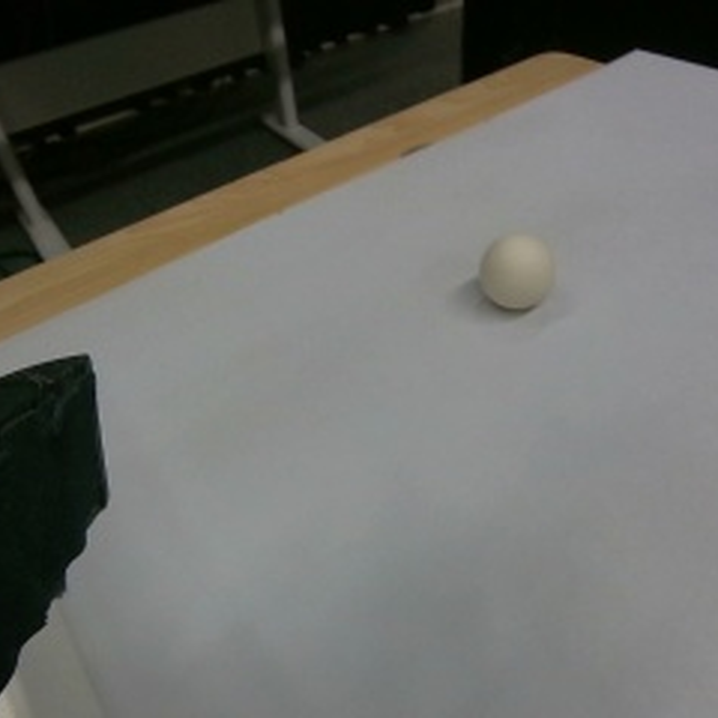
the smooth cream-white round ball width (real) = 37 mm.
